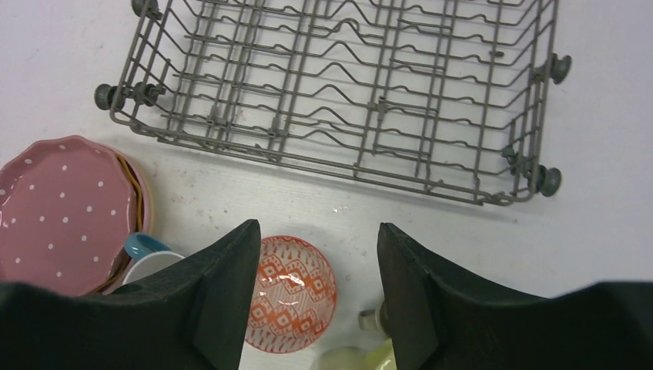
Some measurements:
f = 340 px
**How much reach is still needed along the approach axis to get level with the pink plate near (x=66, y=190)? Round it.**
0.16 m

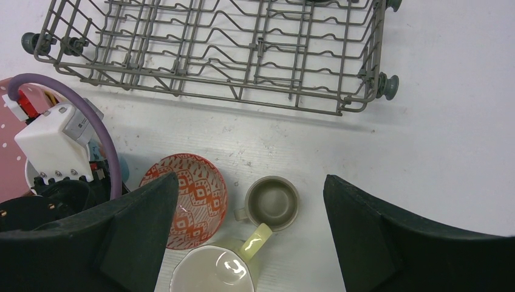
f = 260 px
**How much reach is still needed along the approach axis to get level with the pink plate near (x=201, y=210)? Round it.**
0.08 m

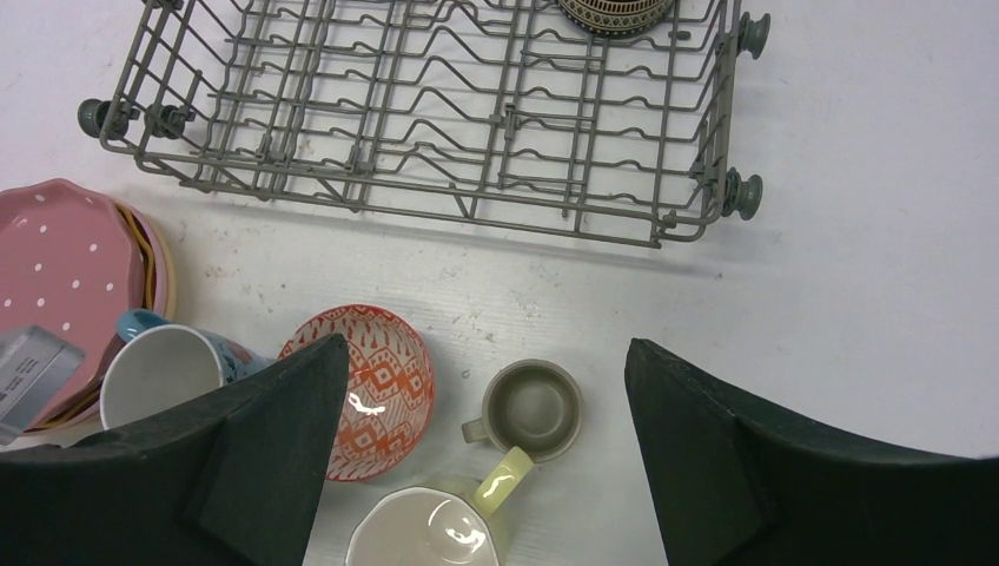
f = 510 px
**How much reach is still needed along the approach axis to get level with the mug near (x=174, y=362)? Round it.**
0.10 m

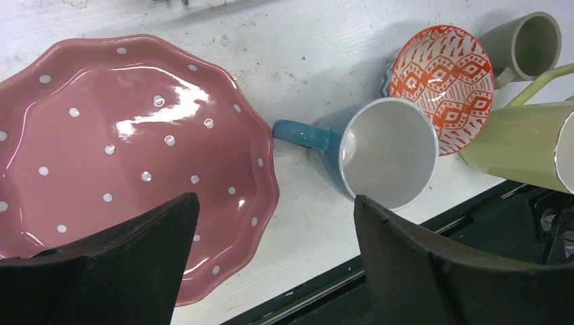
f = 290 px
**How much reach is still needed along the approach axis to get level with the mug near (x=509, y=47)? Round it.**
0.19 m

